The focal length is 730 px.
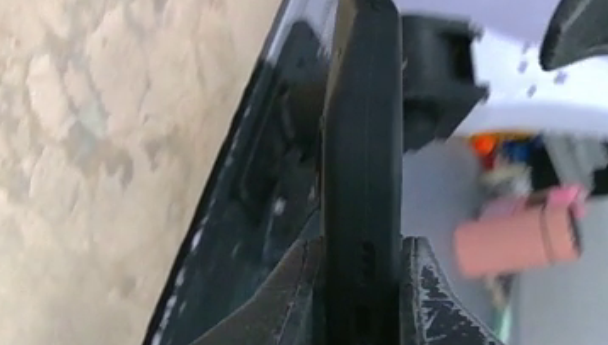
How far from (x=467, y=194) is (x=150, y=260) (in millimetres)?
573

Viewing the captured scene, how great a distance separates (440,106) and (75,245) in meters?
0.234

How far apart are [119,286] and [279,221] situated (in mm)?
151

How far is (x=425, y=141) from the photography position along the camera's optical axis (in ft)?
1.592

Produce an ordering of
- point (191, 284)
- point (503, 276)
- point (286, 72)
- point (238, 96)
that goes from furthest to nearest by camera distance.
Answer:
1. point (503, 276)
2. point (286, 72)
3. point (238, 96)
4. point (191, 284)

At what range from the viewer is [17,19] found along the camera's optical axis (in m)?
0.374

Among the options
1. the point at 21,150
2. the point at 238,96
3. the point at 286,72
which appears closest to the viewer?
the point at 21,150

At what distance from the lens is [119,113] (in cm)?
42.2

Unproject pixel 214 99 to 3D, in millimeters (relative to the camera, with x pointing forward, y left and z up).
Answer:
(502, 58, 50)

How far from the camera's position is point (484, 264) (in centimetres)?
82.5

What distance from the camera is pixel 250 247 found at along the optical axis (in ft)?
1.626

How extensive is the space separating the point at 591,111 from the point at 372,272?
0.425m

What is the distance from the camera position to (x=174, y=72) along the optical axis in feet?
1.546

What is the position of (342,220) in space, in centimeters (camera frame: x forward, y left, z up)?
(11.4, -0.6, -0.7)

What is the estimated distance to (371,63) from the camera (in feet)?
0.372

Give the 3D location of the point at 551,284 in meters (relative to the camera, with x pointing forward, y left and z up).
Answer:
(2.767, -0.964, -0.437)

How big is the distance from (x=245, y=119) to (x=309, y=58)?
0.114m

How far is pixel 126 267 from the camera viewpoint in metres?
0.403

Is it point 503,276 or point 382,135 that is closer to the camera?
point 382,135

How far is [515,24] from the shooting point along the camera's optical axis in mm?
799

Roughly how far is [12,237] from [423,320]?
0.290 meters

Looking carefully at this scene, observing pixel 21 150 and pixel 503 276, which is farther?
pixel 503 276

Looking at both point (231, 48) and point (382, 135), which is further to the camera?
point (231, 48)
